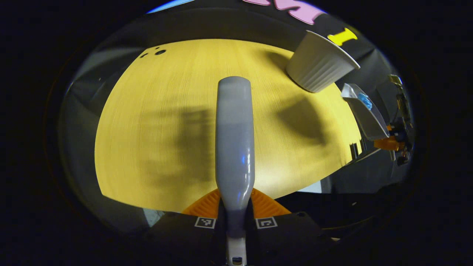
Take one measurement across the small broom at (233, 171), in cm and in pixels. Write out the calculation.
Real span: about 3.6 cm
Opposite edges: (215, 171), (254, 171)
Span in the image = 254 - 215 = 39 px
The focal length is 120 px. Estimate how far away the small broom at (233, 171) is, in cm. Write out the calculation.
Distance from the camera = focal length * real span / span in the image = 120 * 3.6 / 39 = 11.1 cm
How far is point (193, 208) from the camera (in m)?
0.08
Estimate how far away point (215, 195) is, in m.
0.12
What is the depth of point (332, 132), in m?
0.31
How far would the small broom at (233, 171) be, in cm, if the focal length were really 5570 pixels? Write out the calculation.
Distance from the camera = focal length * real span / span in the image = 5570 * 3.6 / 39 = 514.2 cm
